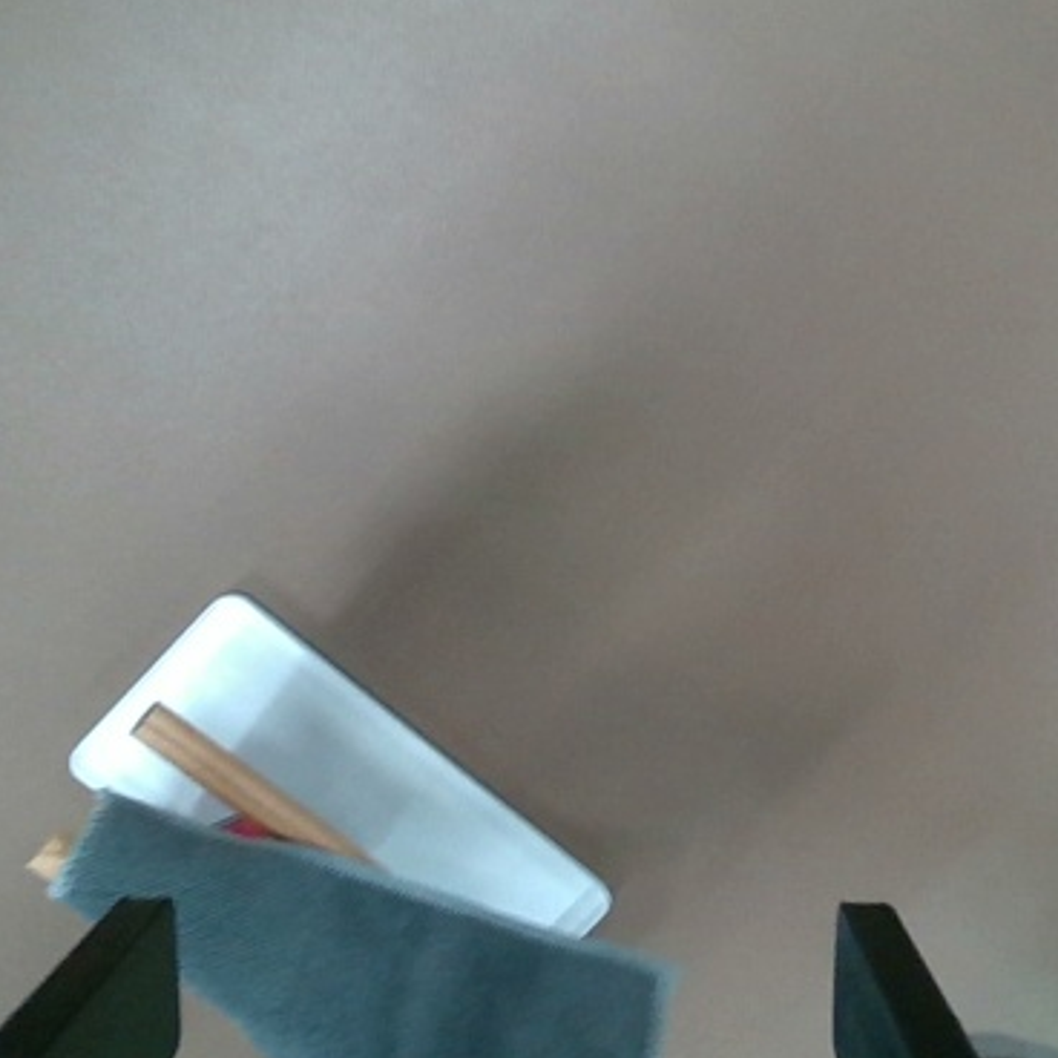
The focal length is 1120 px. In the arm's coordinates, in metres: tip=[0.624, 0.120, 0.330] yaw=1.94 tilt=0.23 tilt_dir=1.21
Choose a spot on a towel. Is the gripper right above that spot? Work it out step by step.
Towel: at (403, 1036)
Going straight down, the gripper lands at: (426, 467)
Offset right in the image ≈ -0.020 m
Offset up in the image ≈ -0.094 m
Image right, in the arm's axes = (cos(yaw), sin(yaw)) = (cos(1.94), sin(1.94)) = (-0.361, 0.933)
Image up, in the arm's axes = (-sin(yaw), cos(yaw)) = (-0.933, -0.361)
Move = offset right × image right + offset up × image up = -0.020 × (-0.361, 0.933) + (-0.094) × (-0.933, -0.361) = (0.095, 0.015) m
Target = tip + move = (0.624, 0.120) + (0.095, 0.015) = (0.719, 0.135) m
Length of the move = √(0.095² + 0.015²) = 0.096 m
Lined up (within 0.02 m)? 0.096 ≥ 0.02, so no
